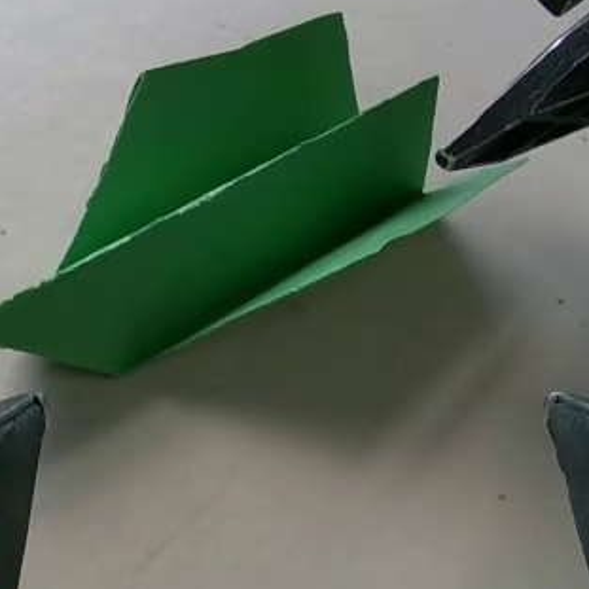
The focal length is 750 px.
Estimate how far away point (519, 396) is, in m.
0.194
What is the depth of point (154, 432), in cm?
16.1
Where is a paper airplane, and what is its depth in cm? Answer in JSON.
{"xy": [241, 233], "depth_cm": 17.1}
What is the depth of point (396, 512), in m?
0.163
